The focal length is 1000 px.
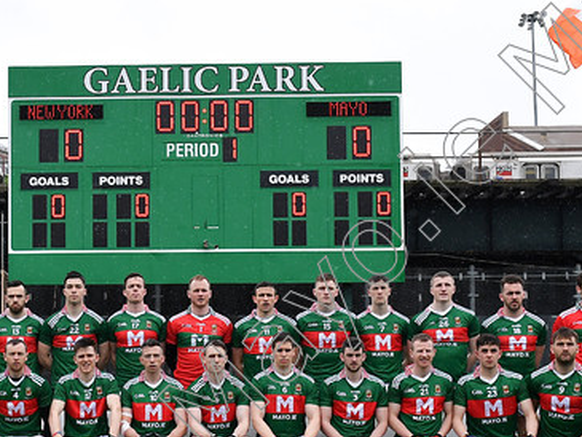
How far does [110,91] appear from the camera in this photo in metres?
16.9

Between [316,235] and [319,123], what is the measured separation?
190cm

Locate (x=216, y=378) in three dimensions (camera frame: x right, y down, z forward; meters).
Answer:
(-0.60, 1.29, 7.99)

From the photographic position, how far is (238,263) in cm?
1701

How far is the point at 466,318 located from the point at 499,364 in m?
0.56

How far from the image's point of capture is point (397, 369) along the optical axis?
888 centimetres

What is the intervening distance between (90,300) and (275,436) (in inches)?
589

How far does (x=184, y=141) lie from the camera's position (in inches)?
673

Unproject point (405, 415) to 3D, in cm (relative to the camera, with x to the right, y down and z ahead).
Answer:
(92, 159, 819)

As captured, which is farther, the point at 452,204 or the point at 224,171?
the point at 452,204

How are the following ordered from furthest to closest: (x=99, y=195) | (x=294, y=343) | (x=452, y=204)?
(x=452, y=204)
(x=99, y=195)
(x=294, y=343)

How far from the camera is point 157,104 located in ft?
55.9

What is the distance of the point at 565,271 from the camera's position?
84.7 feet

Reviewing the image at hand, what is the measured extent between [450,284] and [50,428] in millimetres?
3530

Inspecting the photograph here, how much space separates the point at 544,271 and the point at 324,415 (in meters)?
20.0

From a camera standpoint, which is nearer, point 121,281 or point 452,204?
point 121,281

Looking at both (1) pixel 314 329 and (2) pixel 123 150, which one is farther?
(2) pixel 123 150

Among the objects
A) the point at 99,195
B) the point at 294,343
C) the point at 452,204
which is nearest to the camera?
the point at 294,343

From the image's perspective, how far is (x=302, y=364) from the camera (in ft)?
28.7

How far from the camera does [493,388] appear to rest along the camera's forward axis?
8.17 metres

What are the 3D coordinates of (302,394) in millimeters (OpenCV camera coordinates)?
(88, 1404, 7992)

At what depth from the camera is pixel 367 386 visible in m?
8.19

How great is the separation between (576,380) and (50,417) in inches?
164
